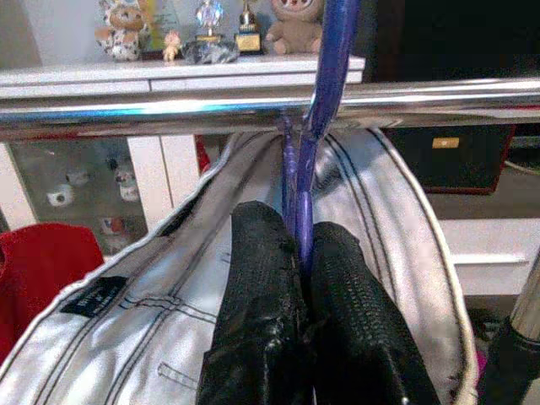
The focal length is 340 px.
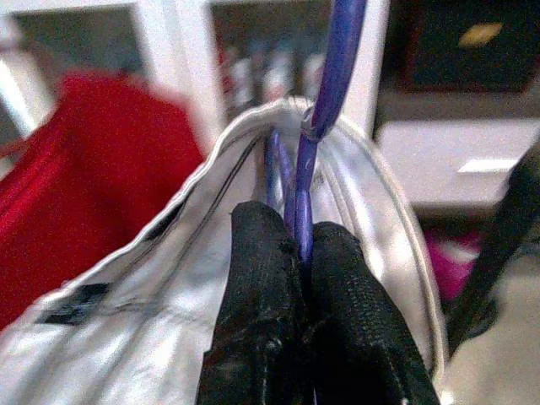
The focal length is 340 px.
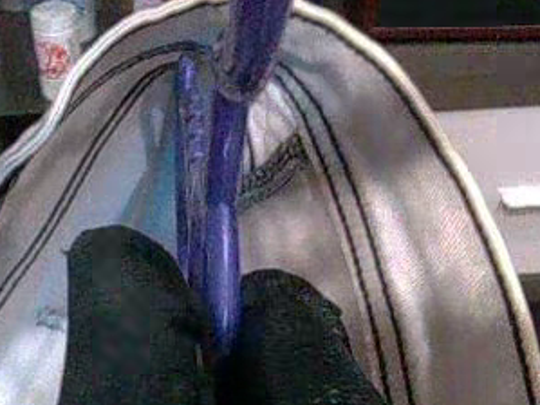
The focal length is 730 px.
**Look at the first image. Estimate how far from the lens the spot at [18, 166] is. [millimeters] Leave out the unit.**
705

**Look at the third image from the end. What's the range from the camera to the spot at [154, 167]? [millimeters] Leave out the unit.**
673

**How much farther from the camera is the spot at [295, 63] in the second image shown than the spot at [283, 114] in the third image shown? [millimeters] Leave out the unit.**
580

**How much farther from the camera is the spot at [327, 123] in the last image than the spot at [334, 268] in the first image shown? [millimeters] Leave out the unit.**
59

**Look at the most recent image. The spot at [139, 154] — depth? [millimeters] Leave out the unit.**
133

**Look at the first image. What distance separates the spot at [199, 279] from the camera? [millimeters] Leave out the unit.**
138

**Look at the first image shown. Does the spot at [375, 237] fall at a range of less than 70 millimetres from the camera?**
no

